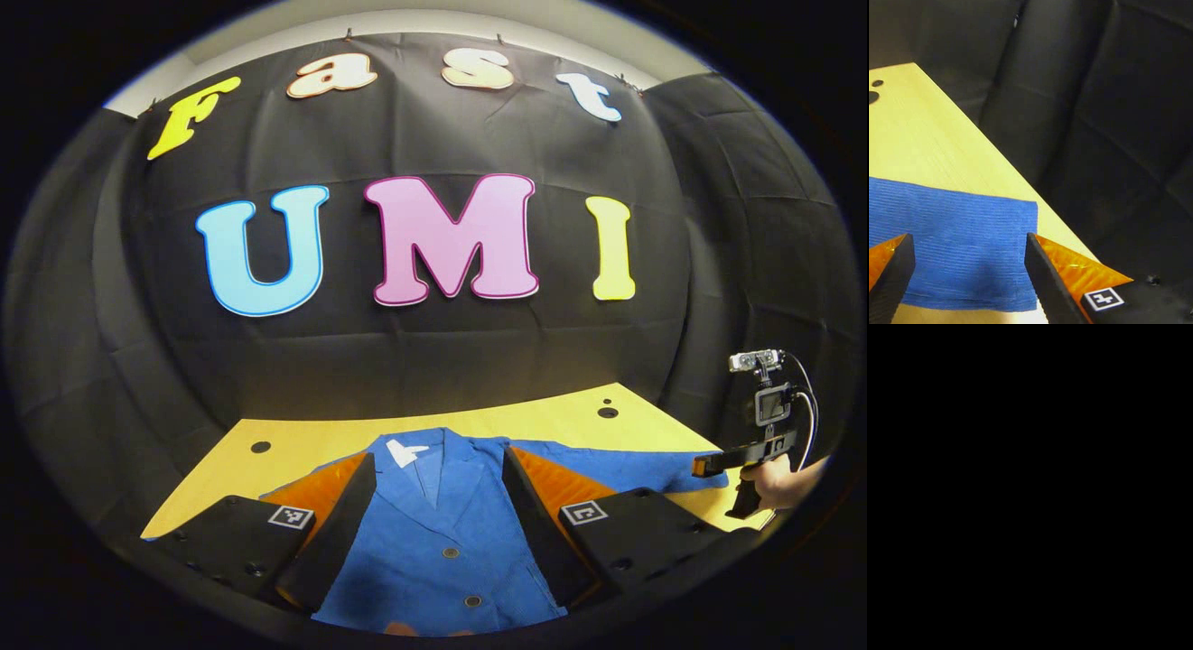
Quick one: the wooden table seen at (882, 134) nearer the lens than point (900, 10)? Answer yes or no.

yes

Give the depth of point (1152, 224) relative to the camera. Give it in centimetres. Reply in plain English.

Point (1152, 224) has a depth from the camera of 44.9 cm.

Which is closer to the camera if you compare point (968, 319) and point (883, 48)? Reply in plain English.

In this photo, of point (968, 319) and point (883, 48), the one closer to the camera is point (968, 319).

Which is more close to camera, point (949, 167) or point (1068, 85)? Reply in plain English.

Comparing point (949, 167) with point (1068, 85), the nearer to the camera is point (949, 167).

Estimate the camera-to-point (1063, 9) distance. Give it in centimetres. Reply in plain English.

Relative to the camera, point (1063, 9) sits at a depth of 41.7 cm.

